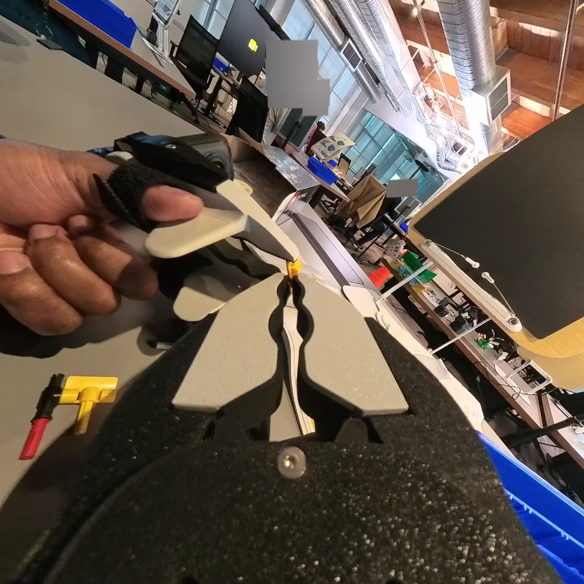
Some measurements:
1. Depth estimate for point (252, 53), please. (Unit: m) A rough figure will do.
approximately 3.93 m
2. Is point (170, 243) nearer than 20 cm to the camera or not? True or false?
true
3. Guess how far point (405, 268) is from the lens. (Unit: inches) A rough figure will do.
approximately 64 in
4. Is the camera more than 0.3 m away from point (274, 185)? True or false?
true
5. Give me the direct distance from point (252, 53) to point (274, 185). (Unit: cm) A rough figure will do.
approximately 499 cm
